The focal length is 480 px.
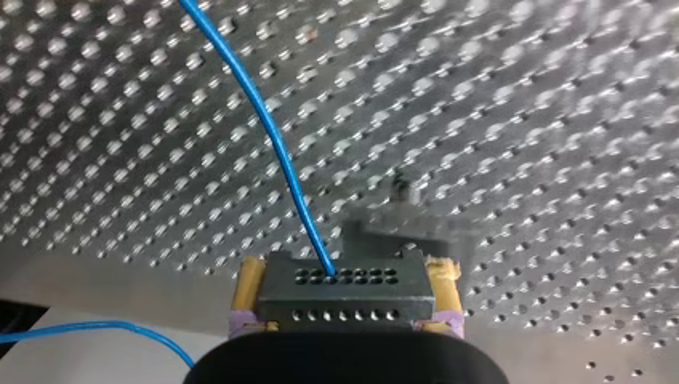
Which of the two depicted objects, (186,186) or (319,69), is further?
(186,186)

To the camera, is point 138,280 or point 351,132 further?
point 138,280

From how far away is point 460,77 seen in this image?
24.0cm

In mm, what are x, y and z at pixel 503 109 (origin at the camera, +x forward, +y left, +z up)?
(245, -82, 49)

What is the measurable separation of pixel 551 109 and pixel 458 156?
50mm

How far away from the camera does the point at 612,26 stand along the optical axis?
0.712 feet

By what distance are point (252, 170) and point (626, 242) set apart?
0.219m

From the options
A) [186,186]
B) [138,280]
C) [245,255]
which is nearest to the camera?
[186,186]

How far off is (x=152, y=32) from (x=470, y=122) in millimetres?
172

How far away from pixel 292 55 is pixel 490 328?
0.218 m

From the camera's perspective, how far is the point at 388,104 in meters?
0.253

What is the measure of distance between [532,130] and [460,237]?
0.114 meters

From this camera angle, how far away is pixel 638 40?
0.218 meters

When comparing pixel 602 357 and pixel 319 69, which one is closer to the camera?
pixel 319 69

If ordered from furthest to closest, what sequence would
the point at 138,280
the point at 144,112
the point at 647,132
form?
the point at 138,280
the point at 144,112
the point at 647,132

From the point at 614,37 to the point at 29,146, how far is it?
335mm

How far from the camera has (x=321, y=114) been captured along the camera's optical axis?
26.2cm

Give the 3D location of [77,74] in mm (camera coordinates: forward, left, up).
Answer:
(274, 149, 74)

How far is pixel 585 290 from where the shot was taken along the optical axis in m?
0.296

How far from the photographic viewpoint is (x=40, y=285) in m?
0.379

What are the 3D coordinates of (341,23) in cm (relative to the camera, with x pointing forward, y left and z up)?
(23.5, 0.0, 8.9)

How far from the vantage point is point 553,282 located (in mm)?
296

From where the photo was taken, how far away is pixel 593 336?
31.4 cm
